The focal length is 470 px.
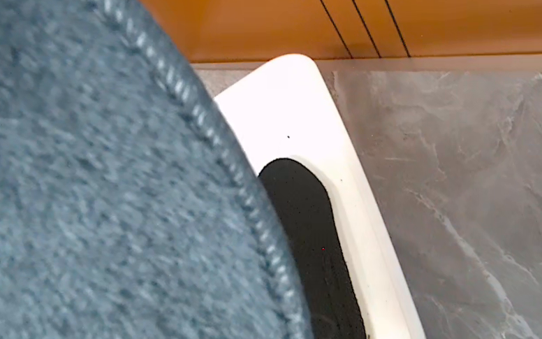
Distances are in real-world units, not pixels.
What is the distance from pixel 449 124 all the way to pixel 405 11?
0.398 feet

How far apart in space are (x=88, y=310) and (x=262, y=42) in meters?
0.57

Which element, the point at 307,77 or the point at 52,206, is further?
the point at 307,77

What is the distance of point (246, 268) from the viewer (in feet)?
0.28

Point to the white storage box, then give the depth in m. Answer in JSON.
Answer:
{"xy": [390, 263], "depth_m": 0.294}

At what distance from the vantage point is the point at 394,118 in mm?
459

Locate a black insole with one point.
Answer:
(313, 263)

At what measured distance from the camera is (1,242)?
0.09 meters

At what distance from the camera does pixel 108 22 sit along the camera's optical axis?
0.08 m

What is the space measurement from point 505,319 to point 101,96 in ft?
1.02

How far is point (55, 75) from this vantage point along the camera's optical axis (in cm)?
8.4

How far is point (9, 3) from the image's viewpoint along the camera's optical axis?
0.267 ft

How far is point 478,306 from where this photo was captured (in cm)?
32.2

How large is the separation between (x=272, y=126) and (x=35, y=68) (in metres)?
0.44

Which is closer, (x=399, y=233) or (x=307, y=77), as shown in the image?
(x=399, y=233)

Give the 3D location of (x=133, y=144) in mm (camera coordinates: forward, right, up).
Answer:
(85, -25, 4)

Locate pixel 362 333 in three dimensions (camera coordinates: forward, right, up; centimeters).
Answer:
(34.5, 6.8, -11.5)

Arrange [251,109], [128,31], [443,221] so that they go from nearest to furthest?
[128,31] → [443,221] → [251,109]

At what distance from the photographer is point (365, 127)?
472mm
